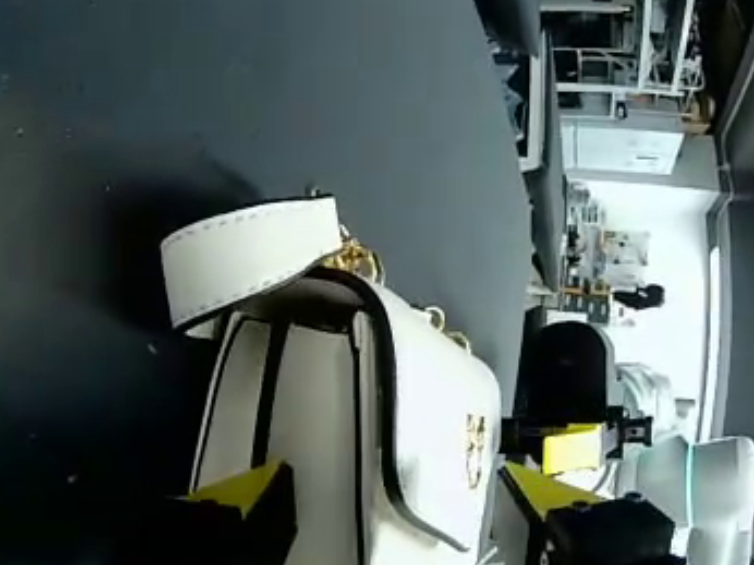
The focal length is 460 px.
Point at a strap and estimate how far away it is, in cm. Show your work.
Pixel: (249, 251)
Opposite edges: (229, 214), (267, 288)
Apparent size = √((267 − 229)² + (288 − 214)²) = 83 px
Actual size ≈ 1.7 cm
Depth = focal length × actual size ÷ apparent size = 460 × 1.7 ÷ 83 = 9.4 cm
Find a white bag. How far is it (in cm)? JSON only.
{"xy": [341, 382], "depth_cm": 11.2}
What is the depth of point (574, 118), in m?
3.797
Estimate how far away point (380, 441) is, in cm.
10.9
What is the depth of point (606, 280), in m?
5.166
